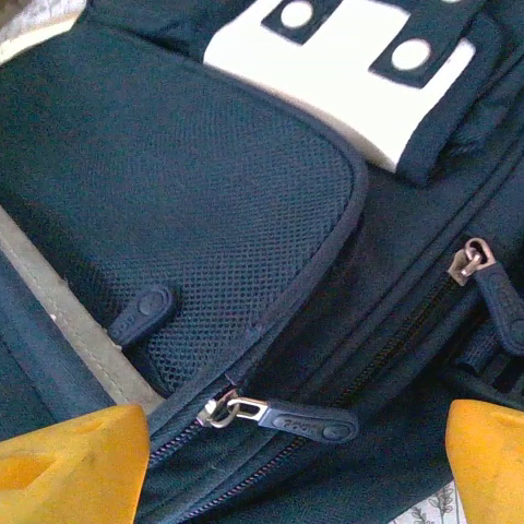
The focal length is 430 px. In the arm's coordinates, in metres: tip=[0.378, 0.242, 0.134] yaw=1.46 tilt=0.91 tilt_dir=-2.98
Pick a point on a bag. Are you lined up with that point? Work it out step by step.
Bag: at (215, 229)
Where the gripper would land if lowered straight down: (325, 428)
Gap right in the image ≈ -0.032 m
Gap up in the image ≈ 0.063 m
Image right, in the arm's axes = (cos(yaw), sin(yaw)) = (cos(1.46), sin(1.46)) = (0.111, 0.994)
Image up, in the arm's axes = (-sin(yaw), cos(yaw)) = (-0.994, 0.111)
Move = gap right * image right + gap up * image up = -0.032 * (0.111, 0.994) + 0.063 * (-0.994, 0.111) = (-0.066, -0.025) m
New position = tip + move = (0.378, 0.242) + (-0.066, -0.025) = (0.312, 0.217) m
Distance to move = sqrt((-0.066)^2 + (-0.025)^2) = 0.071 m
Lined up (within 0.02 m)? 0.071 >= 0.02, so no
